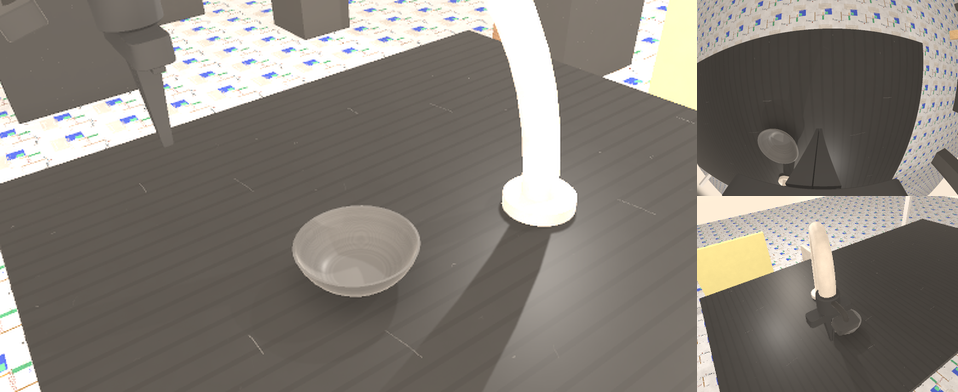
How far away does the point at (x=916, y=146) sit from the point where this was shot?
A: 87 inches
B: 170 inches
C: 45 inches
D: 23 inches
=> C
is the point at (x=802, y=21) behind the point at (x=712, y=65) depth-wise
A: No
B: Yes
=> B
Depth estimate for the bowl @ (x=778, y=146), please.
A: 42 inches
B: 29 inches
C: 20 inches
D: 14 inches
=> D
